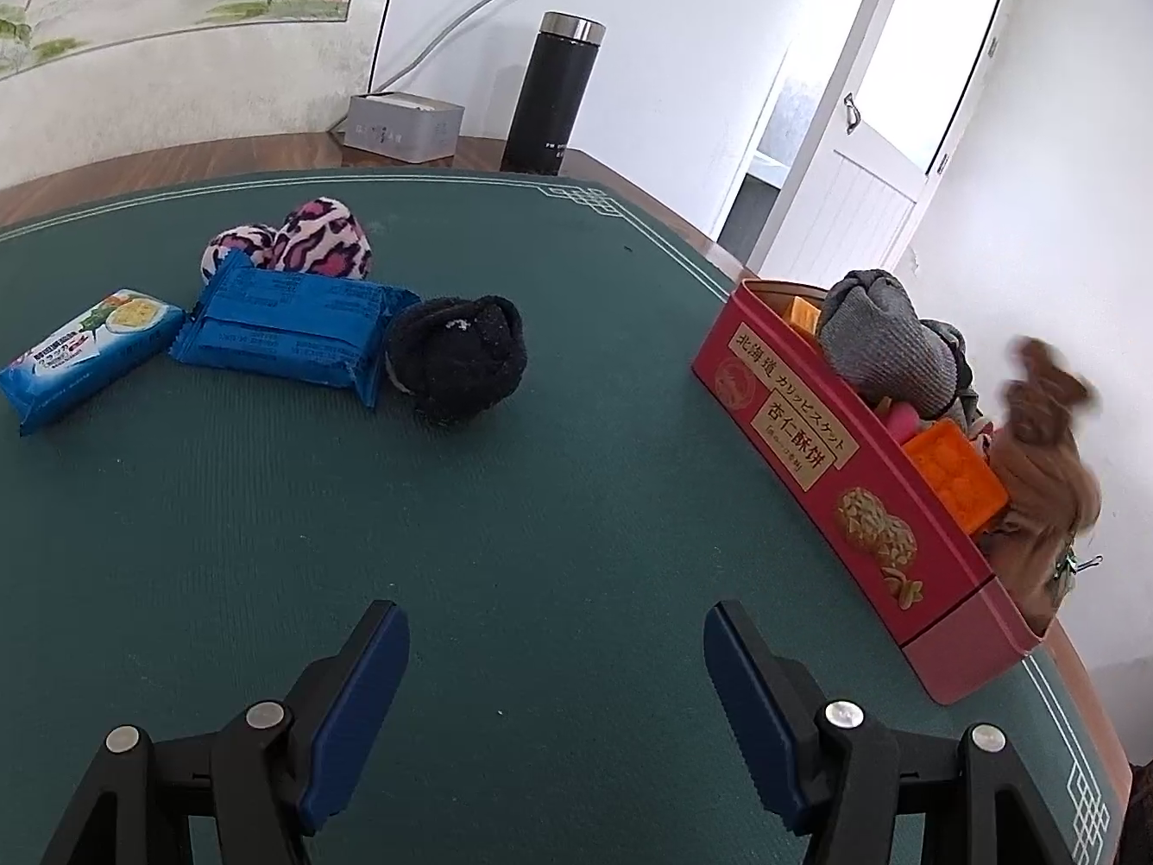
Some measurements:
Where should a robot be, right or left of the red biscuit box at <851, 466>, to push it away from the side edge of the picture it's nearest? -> right
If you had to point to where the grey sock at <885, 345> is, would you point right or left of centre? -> right
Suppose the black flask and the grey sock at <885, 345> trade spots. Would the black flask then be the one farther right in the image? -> yes
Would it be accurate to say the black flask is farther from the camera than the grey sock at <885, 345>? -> yes
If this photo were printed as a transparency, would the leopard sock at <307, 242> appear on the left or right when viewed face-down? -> right
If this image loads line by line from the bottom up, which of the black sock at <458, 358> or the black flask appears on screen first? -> the black sock
